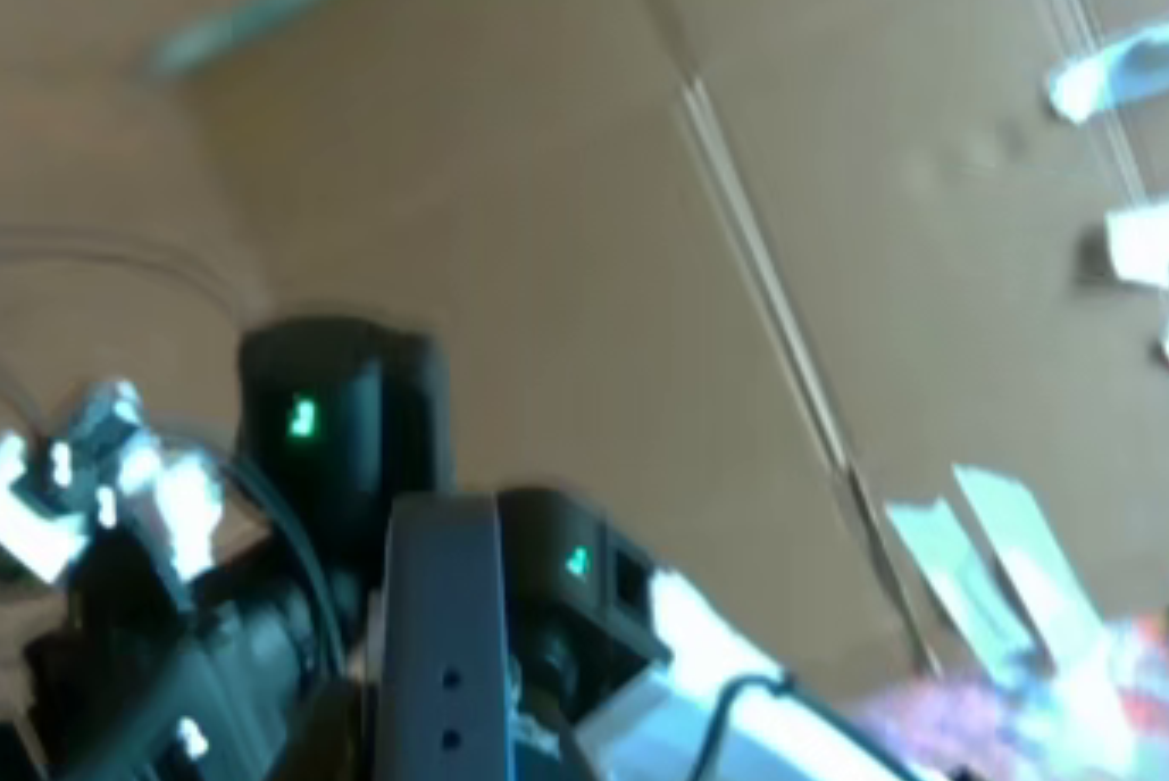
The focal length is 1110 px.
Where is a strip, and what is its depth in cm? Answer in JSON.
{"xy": [1030, 550], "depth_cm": 98.5}
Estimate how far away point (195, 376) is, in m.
0.895
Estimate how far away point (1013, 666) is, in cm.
101.1
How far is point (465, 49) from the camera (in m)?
1.005
